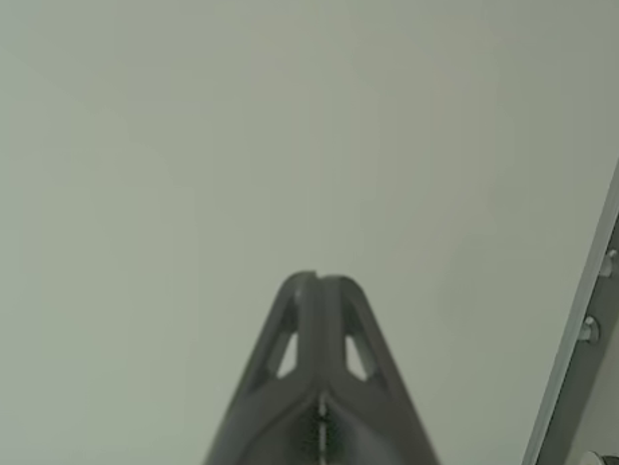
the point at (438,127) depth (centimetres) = 65.4
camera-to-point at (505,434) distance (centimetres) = 86.1
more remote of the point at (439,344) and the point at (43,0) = point at (439,344)
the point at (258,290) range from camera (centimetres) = 71.9
